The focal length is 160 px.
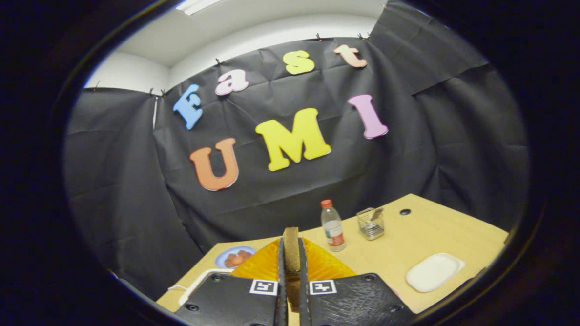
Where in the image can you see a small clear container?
(370, 223)

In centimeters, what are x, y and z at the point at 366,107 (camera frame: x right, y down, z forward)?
(44.8, -38.3, 79.6)

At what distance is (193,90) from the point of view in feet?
2.800

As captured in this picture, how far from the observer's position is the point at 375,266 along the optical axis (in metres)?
0.301

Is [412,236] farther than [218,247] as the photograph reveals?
No

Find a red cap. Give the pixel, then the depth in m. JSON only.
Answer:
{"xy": [326, 204], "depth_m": 0.466}

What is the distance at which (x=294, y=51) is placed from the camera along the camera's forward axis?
2.693 ft

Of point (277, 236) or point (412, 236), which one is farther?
point (277, 236)

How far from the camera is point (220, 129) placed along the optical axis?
0.859 meters

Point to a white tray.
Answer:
[433,272]

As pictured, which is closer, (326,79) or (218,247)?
(218,247)

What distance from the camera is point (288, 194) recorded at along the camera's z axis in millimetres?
831

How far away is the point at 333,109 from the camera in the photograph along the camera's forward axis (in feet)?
2.718

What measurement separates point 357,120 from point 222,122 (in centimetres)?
78.5

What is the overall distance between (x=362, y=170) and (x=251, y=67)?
1.034 meters

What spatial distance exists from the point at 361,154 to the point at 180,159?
1101 millimetres

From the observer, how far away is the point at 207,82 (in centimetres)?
85.6

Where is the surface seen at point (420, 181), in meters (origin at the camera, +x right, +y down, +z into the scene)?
(0.854, 0.129, 0.762)

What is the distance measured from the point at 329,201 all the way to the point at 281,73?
0.878 metres

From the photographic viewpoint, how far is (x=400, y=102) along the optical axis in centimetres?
74.2

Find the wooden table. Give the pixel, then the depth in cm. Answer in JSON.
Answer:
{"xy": [411, 234], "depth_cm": 36.2}
